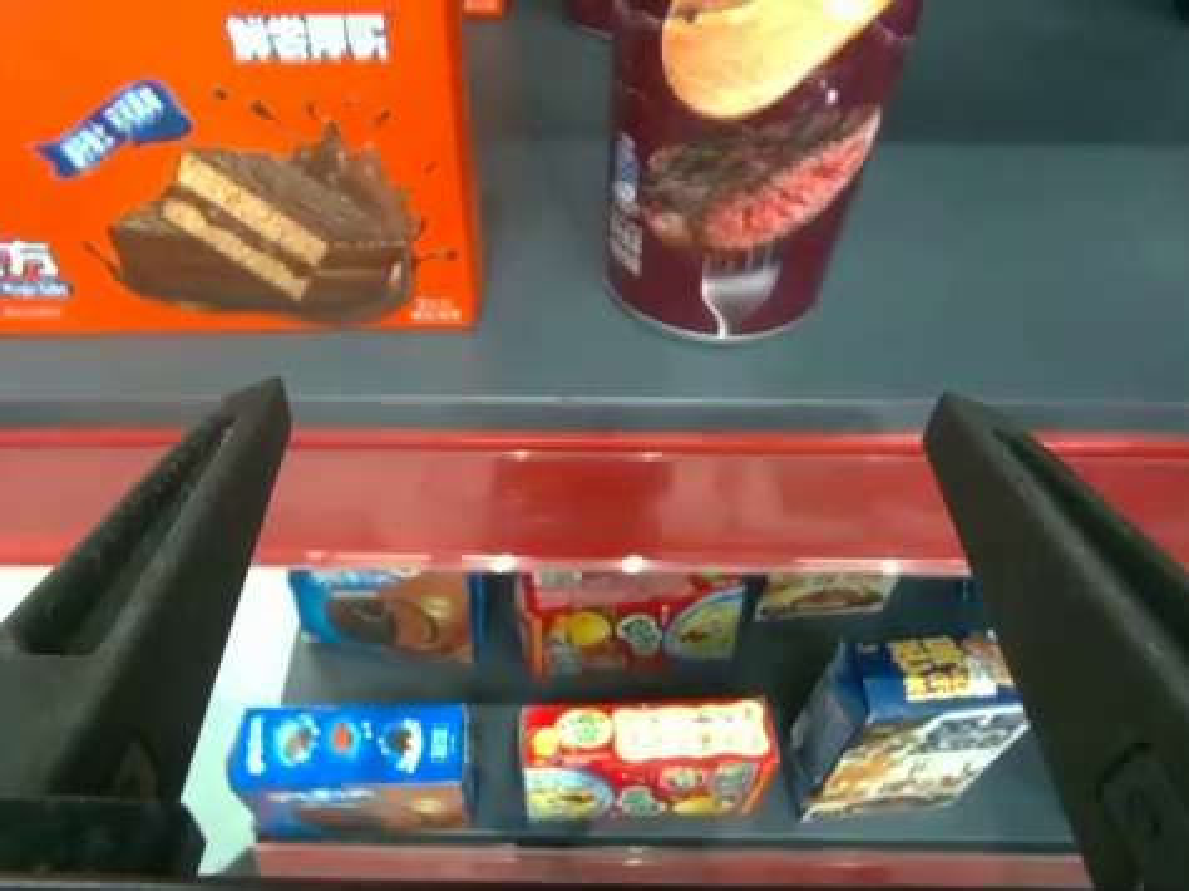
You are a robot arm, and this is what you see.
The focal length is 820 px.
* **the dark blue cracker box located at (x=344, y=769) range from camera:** 45.6 centimeters.
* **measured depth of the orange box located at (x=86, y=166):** 19.7 centimeters.
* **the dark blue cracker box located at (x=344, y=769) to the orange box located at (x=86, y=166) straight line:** 35.5 centimeters.
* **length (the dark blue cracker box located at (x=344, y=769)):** 13.5 centimeters.
